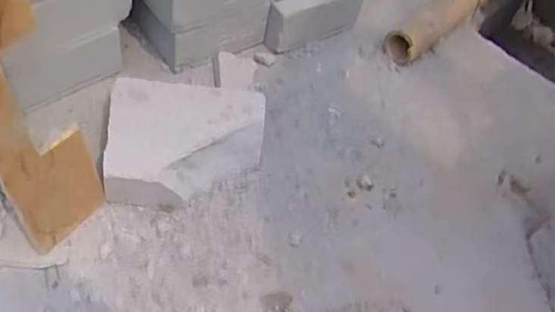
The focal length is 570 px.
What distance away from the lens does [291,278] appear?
836 millimetres

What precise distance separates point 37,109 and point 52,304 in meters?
0.36

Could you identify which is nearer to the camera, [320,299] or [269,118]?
[320,299]

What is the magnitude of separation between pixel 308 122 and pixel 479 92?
14.02 inches

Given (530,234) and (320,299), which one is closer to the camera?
(320,299)

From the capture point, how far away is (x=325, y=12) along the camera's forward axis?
1118 millimetres

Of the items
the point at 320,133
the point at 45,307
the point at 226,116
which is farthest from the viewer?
the point at 320,133

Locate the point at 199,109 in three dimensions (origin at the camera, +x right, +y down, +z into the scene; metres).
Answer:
(-0.127, -0.075, 0.922)

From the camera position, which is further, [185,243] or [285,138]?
[285,138]

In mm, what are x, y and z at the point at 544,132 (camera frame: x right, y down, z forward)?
(492, -42, 1103)

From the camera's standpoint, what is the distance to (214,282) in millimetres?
815

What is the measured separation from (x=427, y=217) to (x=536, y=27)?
141.1 centimetres

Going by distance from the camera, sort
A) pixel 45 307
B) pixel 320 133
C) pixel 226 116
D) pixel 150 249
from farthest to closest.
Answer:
pixel 320 133 → pixel 226 116 → pixel 150 249 → pixel 45 307

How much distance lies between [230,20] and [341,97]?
254mm

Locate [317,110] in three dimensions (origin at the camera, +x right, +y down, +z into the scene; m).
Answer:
(0.073, -0.083, 1.065)

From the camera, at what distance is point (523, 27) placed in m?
2.12

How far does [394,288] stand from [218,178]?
1.058 ft

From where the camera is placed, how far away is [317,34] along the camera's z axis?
115.7 centimetres

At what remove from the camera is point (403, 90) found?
1.14 m

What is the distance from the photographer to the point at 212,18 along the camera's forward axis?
1.01 meters

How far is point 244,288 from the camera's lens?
81.9cm

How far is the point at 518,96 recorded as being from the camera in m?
1.14

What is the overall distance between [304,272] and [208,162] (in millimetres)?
237
